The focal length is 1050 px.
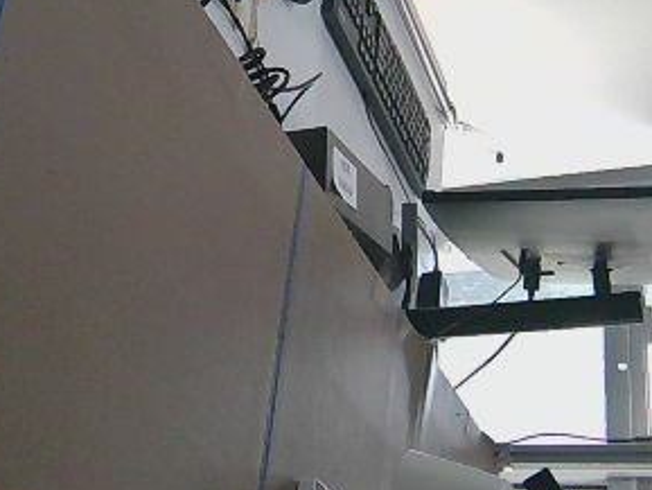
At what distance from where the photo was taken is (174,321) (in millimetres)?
677

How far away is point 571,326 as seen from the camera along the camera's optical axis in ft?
4.411

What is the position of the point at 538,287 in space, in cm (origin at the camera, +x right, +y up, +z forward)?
(27.8, -5.7, 141.8)

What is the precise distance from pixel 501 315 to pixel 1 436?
951 millimetres

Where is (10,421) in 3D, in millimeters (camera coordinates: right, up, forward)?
(-157, -88, 507)

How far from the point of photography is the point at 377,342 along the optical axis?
1.086 meters

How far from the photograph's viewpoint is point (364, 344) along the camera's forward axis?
1037 millimetres

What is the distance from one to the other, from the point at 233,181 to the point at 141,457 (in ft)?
0.792

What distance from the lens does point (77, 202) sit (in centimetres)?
58.2

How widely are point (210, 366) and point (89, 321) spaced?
0.507 feet

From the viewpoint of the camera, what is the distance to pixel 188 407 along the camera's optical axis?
68.3cm

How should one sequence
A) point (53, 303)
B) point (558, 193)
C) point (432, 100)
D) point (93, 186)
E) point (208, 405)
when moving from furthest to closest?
point (432, 100) → point (558, 193) → point (208, 405) → point (93, 186) → point (53, 303)

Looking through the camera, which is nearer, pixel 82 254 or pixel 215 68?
pixel 82 254

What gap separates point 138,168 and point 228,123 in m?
0.147

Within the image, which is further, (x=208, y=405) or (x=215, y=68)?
(x=215, y=68)

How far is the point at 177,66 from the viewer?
71.0 cm

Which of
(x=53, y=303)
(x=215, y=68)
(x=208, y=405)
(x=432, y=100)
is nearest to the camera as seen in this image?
(x=53, y=303)

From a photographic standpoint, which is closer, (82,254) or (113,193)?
(82,254)

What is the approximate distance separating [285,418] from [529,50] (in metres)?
2.059

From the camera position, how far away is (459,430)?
4.511 ft

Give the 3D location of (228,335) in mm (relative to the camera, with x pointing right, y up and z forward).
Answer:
(-70, -65, 752)

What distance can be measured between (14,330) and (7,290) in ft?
0.068

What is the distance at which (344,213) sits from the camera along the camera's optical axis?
112.8 cm
